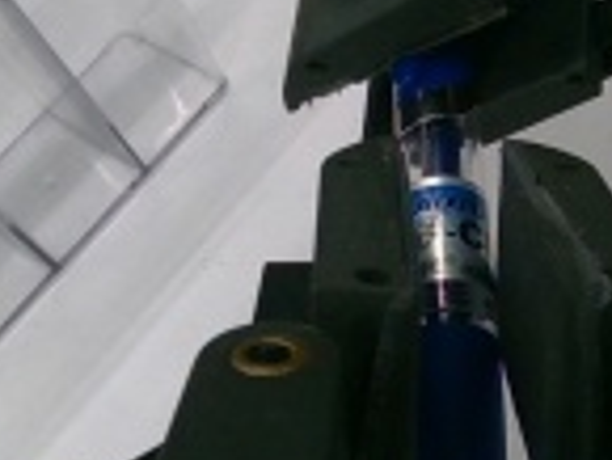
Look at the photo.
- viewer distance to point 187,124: 12 inches
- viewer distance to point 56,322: 11 inches
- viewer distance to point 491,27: 5 inches
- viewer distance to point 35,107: 10 inches
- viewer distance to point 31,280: 11 inches
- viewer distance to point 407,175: 4 inches
